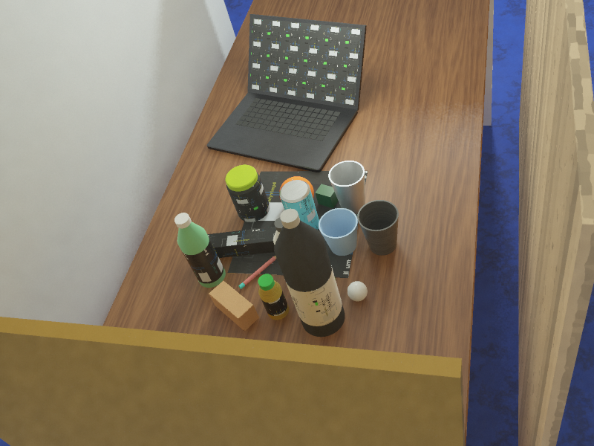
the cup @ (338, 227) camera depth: 1.38 m
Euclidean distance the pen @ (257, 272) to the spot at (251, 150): 0.39 m
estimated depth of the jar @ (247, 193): 1.40 m
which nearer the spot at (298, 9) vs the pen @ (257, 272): The pen @ (257, 272)
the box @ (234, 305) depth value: 1.27 m
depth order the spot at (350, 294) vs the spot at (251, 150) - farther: The spot at (251, 150)
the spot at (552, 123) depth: 0.90 m
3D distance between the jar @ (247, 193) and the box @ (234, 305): 0.26 m
